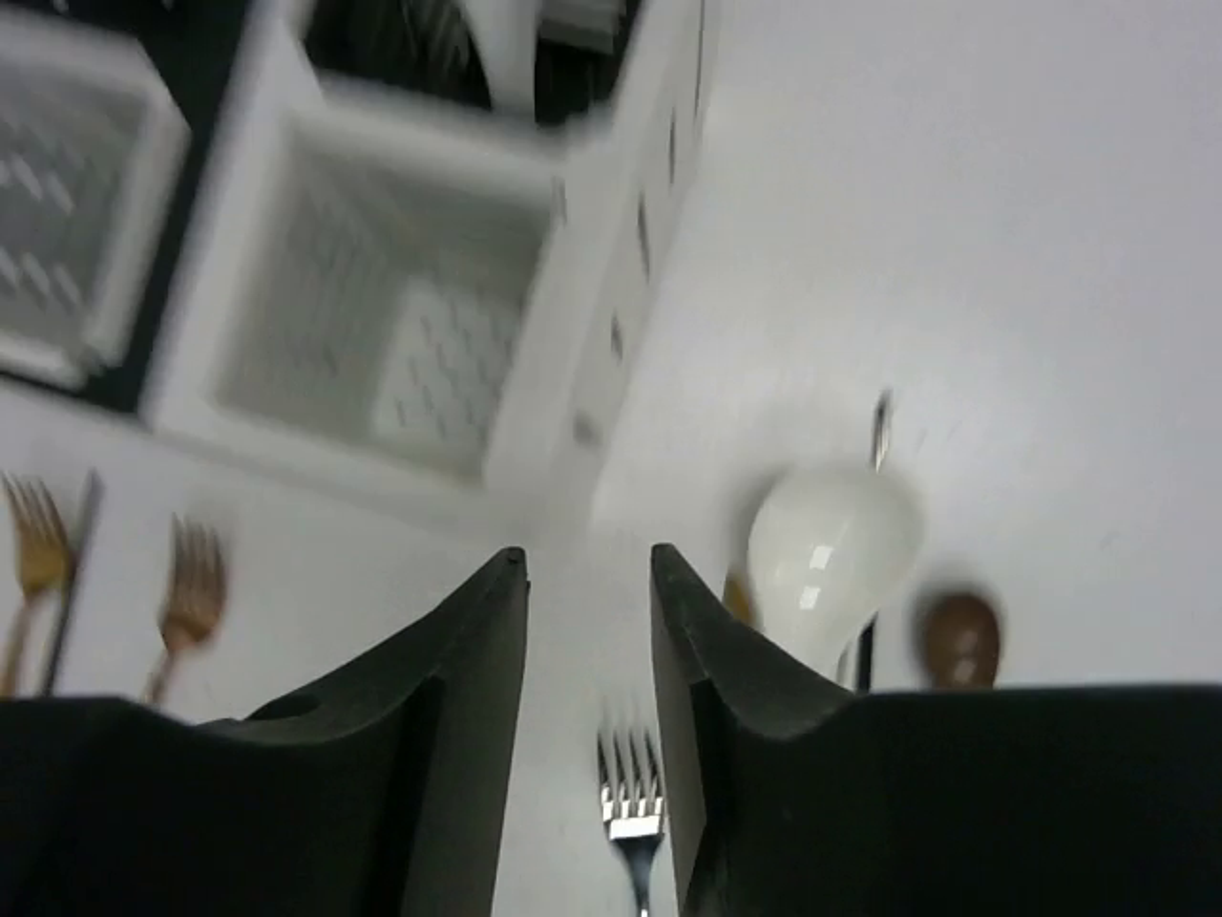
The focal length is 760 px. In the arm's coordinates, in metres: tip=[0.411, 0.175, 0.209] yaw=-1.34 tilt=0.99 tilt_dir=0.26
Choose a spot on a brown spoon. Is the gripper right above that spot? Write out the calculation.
Brown spoon: at (961, 631)
Where the gripper would land: (628, 557)
Gap right in the picture ≈ 0.133 m
Gap up in the picture ≈ -0.031 m
Picture right, in the arm's axes = (cos(yaw), sin(yaw)) = (cos(-1.34), sin(-1.34)) = (0.229, -0.973)
Picture up, in the arm's axes = (-sin(yaw), cos(yaw)) = (0.973, 0.229)
Move = gap right × picture right + gap up × picture up = 0.133 × (0.229, -0.973) + (-0.031) × (0.973, 0.229) = (0.000, -0.137) m
New position = tip + move = (0.411, 0.175) + (0.000, -0.137) = (0.411, 0.038) m
Length of the move = √(0.000² + (-0.137)²) = 0.137 m
Lined up (within 0.02 m)? 0.137 ≥ 0.02, so no
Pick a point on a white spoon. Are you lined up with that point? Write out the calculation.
White spoon: at (837, 530)
Where the gripper would land: (628, 557)
Gap right in the picture ≈ 0.089 m
Gap up in the picture ≈ 0.010 m
Picture right, in the arm's axes = (cos(yaw), sin(yaw)) = (cos(-1.34), sin(-1.34)) = (0.229, -0.973)
Picture up, in the arm's axes = (-sin(yaw), cos(yaw)) = (0.973, 0.229)
Move = gap right × picture right + gap up × picture up = 0.089 × (0.229, -0.973) + 0.010 × (0.973, 0.229) = (0.030, -0.084) m
New position = tip + move = (0.411, 0.175) + (0.030, -0.084) = (0.441, 0.091) m
Length of the move = √(0.030² + (-0.084)²) = 0.089 m
Lined up (within 0.02 m)? 0.089 ≥ 0.02, so no
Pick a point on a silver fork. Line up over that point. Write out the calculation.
Silver fork: at (631, 774)
Where the gripper would land: (628, 557)
Gap right in the picture ≈ -0.001 m
Gap up in the picture ≈ -0.091 m
Picture right, in the arm's axes = (cos(yaw), sin(yaw)) = (cos(-1.34), sin(-1.34)) = (0.229, -0.973)
Picture up, in the arm's axes = (-sin(yaw), cos(yaw)) = (0.973, 0.229)
Move = gap right × picture right + gap up × picture up = -0.001 × (0.229, -0.973) + (-0.091) × (0.973, 0.229) = (-0.089, -0.020) m
New position = tip + move = (0.411, 0.175) + (-0.089, -0.020) = (0.322, 0.155) m
Length of the move = √((-0.089)² + (-0.020)²) = 0.091 m
Already lined up (within 0.02 m)? 0.091 ≥ 0.02, so no
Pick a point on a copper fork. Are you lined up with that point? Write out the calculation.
Copper fork: at (193, 610)
Where the gripper would land: (628, 557)
Gap right in the picture ≈ -0.192 m
Gap up in the picture ≈ -0.021 m
Picture right, in the arm's axes = (cos(yaw), sin(yaw)) = (cos(-1.34), sin(-1.34)) = (0.229, -0.973)
Picture up, in the arm's axes = (-sin(yaw), cos(yaw)) = (0.973, 0.229)
Move = gap right × picture right + gap up × picture up = -0.192 × (0.229, -0.973) + (-0.021) × (0.973, 0.229) = (-0.064, 0.182) m
New position = tip + move = (0.411, 0.175) + (-0.064, 0.182) = (0.347, 0.357) m
Length of the move = √((-0.064)² + 0.182²) = 0.193 m
Lined up (within 0.02 m)? 0.193 ≥ 0.02, so no
